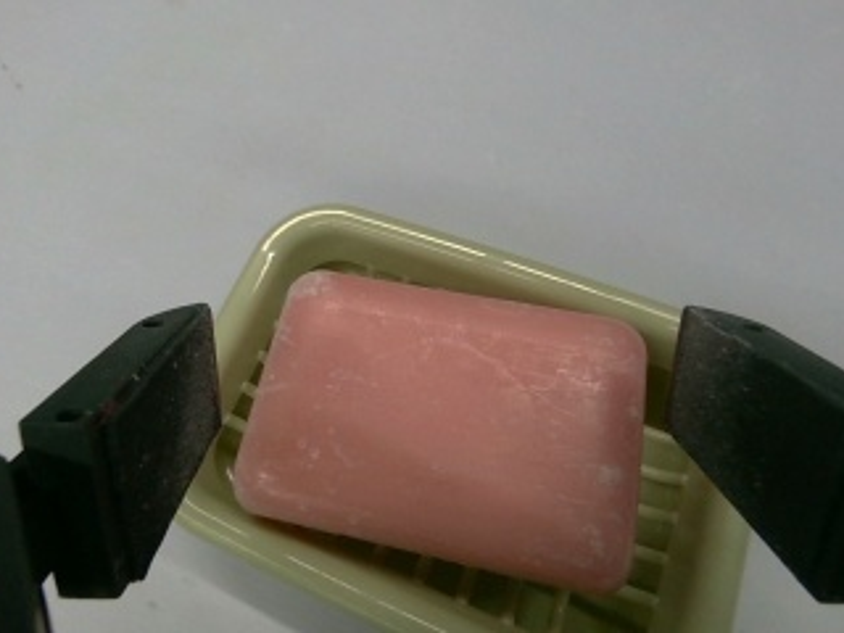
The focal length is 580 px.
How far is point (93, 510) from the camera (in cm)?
6.3
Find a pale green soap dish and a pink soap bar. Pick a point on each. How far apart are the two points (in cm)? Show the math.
Pale green soap dish: pixel (412, 592), depth: about 11.1 cm
Pink soap bar: pixel (444, 433), depth: about 10.6 cm
Gap in the image plane: about 3.2 cm
Depth gap = 11.1 - 10.6 = 0.5 cm
Straight-line distance = sqrt(gap in the image plane^2 + depth gap^2) = sqrt(3.2^2 + 0.5^2) = 3.2 cm
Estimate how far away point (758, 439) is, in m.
0.08
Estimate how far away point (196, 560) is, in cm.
14.7
